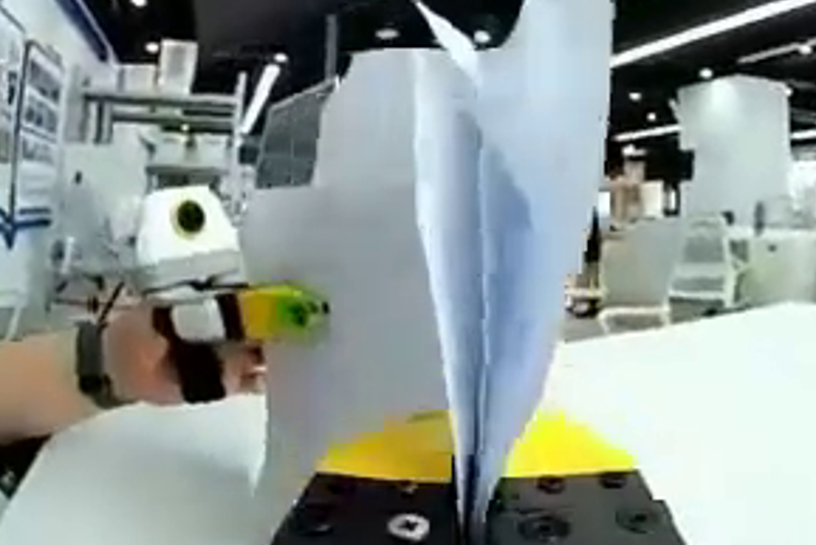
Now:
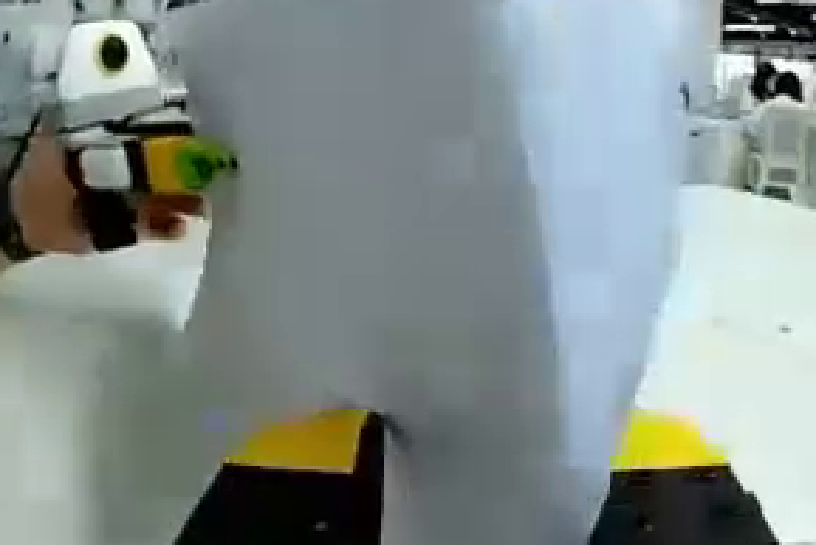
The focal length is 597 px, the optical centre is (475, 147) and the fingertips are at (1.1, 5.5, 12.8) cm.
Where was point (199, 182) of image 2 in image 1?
[293, 328]
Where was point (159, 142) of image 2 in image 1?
[253, 293]
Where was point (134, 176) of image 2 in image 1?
[228, 326]
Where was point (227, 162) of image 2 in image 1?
[319, 306]
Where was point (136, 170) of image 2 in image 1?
[231, 321]
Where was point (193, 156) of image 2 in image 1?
[289, 304]
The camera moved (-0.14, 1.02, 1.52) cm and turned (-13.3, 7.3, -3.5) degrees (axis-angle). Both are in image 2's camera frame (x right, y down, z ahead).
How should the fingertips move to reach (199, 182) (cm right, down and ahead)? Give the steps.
Same point in image 1: (293, 328)
Lens distortion: too large to triangulate
Depth ≈ 27.1 cm
Right of the camera ≈ -13.6 cm
Down from the camera ≈ 1.7 cm
From the fingertips = (right, down, depth) − fingertips = (-13.6, 1.7, 27.1) − (1.1, 5.5, 12.8) = (-14.7, -3.8, 14.3) cm
Would the fingertips close on that exact spot? no
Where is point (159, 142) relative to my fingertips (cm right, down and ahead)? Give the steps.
Same point in image 1: (253, 293)
Lens distortion: too large to triangulate
Depth ≈ 27.4 cm
Right of the camera ≈ -16.1 cm
Down from the camera ≈ -0.3 cm
From the fingertips = (right, down, depth) − fingertips = (-16.1, -0.3, 27.4) − (1.1, 5.5, 12.8) = (-17.2, -5.8, 14.6) cm
Would the fingertips close on that exact spot? no
